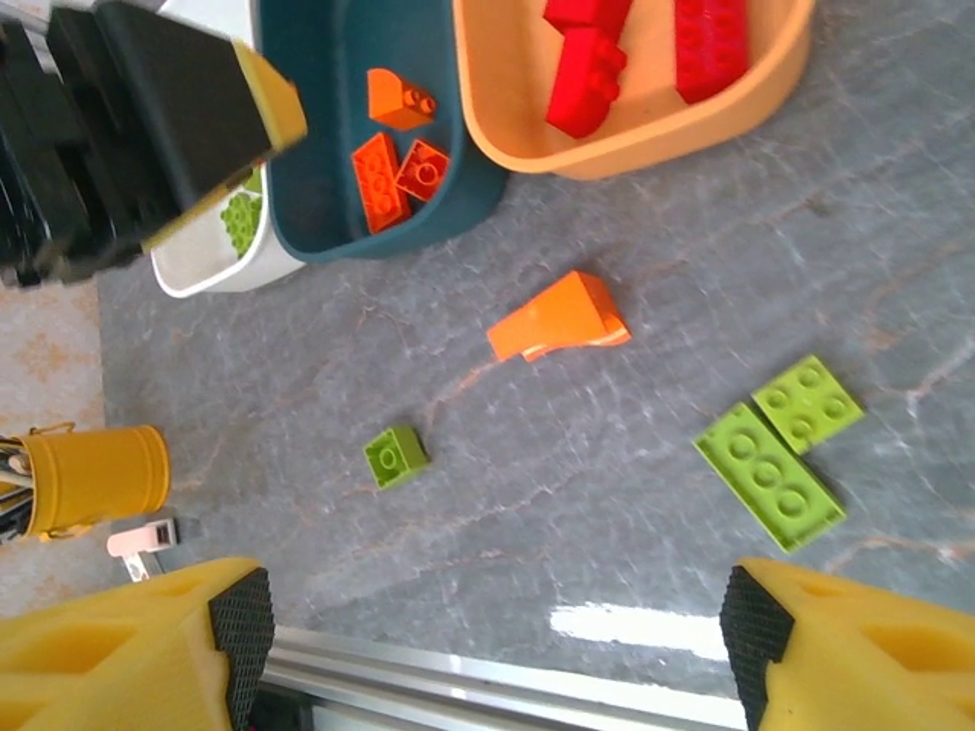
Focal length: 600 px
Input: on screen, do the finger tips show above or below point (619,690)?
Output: In the photo, the finger tips are above point (619,690).
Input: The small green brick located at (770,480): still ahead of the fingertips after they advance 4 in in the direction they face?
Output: Yep
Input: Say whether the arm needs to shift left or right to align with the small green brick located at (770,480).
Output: Right, no doubt.
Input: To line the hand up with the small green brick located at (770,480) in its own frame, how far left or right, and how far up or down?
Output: It's 5.0 in right and 3.8 in down.
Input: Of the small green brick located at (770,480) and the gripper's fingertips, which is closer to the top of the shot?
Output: The small green brick located at (770,480) is closer to the top edge than the gripper's fingertips.
